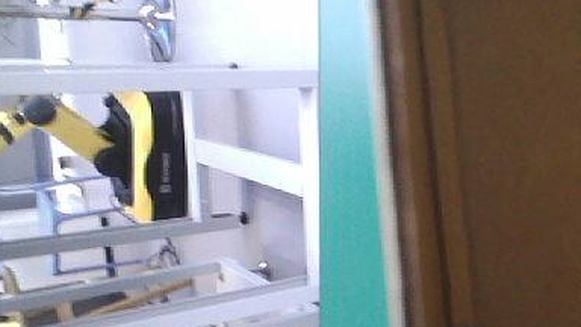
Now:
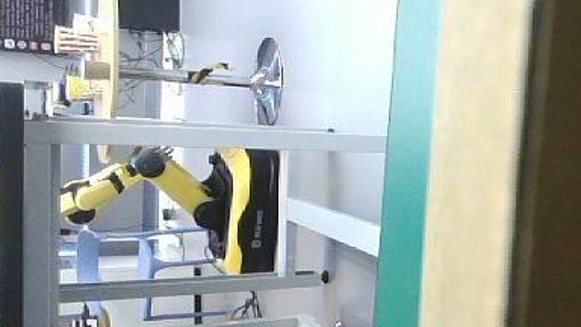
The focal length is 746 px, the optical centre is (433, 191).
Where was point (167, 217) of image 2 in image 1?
[63, 165]
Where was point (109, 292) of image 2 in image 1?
[12, 251]
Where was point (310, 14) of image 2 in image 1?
out of view
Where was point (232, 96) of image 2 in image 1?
[120, 31]
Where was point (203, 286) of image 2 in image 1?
[113, 237]
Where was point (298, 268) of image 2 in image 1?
[214, 211]
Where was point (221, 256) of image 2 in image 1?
[129, 204]
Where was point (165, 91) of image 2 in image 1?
[45, 29]
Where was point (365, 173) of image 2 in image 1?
[276, 109]
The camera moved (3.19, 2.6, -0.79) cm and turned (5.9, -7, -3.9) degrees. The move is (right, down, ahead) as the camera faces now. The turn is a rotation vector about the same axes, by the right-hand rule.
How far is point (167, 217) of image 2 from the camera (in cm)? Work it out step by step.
Same point in image 1: (63, 165)
Lens distortion: small
Corrected for the turn = (63, 165) rotated by (-5.9, 7, 3.9) degrees = (170, 220)
Shift in x = 170 - 167 = 3 px, too small to triangulate
Depth by eye ≈ 382.2 cm
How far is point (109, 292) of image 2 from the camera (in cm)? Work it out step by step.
Same point in image 1: (12, 251)
Lens distortion: small
Corrected for the turn = (12, 251) rotated by (-5.9, 7, 3.9) degrees = (116, 299)
Shift in x = 116 - 109 = 7 px, too small to triangulate
Depth by eye ≈ 237.7 cm
